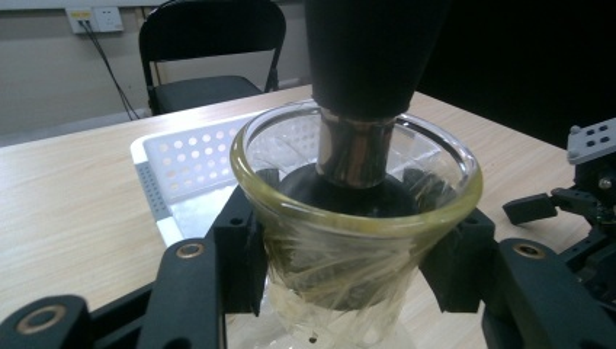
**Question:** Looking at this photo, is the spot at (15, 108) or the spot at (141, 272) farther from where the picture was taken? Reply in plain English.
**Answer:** The spot at (15, 108) is the more distant one.

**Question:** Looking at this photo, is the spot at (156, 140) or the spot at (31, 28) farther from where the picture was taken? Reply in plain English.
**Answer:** The spot at (31, 28) is the more distant one.

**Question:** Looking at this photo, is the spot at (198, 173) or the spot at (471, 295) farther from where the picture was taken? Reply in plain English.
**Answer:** The spot at (198, 173) is the more distant one.

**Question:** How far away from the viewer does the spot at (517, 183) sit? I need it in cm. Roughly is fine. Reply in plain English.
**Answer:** 38cm from the camera.

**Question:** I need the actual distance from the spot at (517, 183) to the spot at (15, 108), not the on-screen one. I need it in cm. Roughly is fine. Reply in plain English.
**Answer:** Around 164cm.

